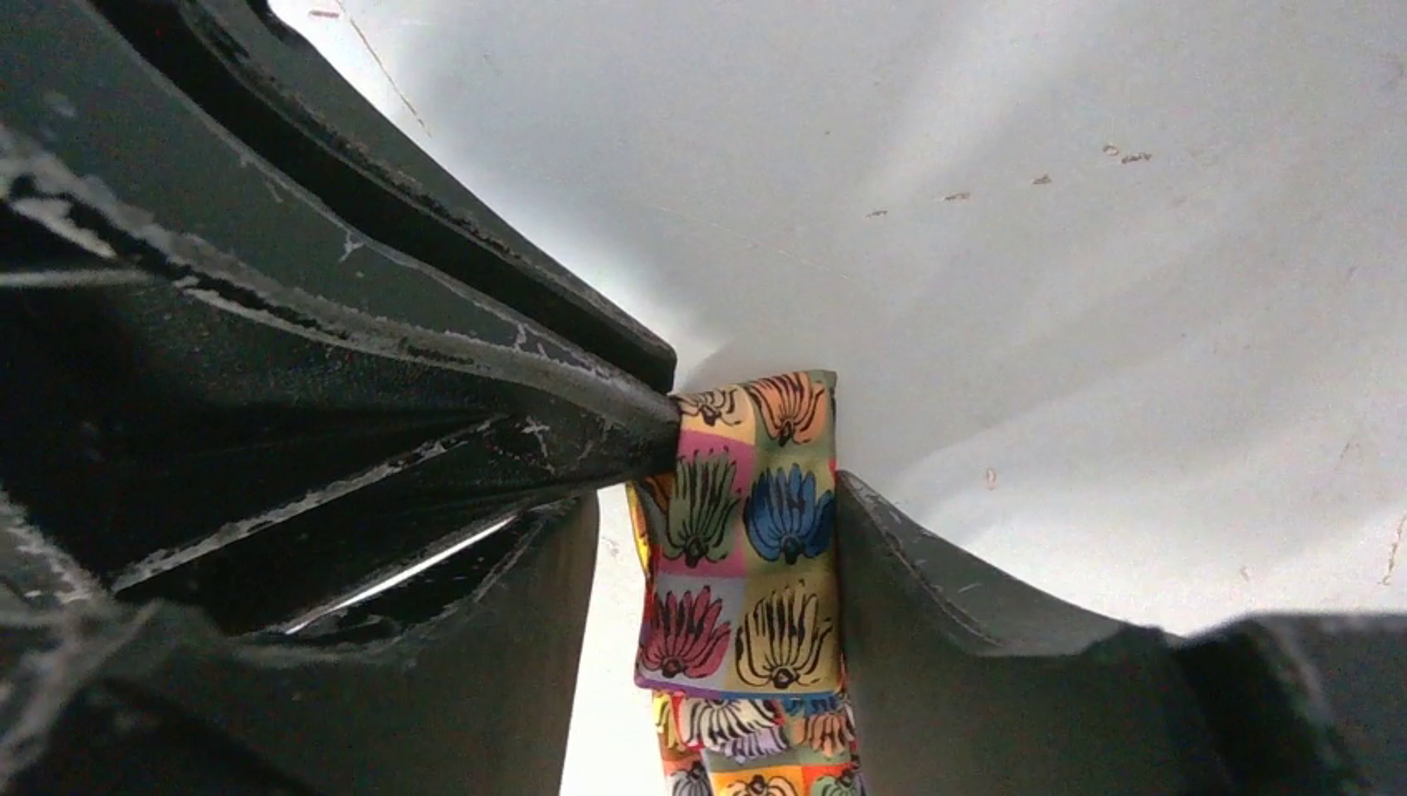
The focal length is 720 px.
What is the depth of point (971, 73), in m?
0.129
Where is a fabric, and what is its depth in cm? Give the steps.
Position in the image: (740, 667)
Opposite edges: (646, 595), (837, 582)
Size in the image = √((837 − 646)² + (595 − 582)²) = 191 px
Real size ≈ 3.3 cm
Distance from the camera = focal length × real size ÷ size in the image = 720 × 3.3 ÷ 191 = 12.4 cm
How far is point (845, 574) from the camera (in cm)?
12.5
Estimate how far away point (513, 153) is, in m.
0.143
